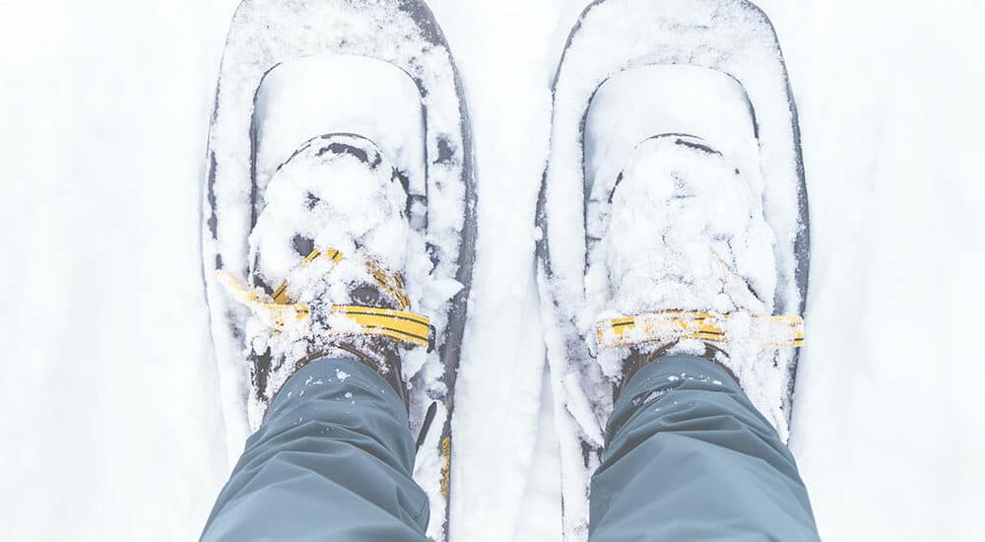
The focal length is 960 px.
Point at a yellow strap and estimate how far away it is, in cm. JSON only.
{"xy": [356, 314], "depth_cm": 68.5}
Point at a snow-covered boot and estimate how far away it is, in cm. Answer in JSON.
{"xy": [330, 266], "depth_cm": 72.6}
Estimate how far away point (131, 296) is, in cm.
82.4
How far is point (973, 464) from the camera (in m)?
0.786
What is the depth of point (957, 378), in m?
0.787
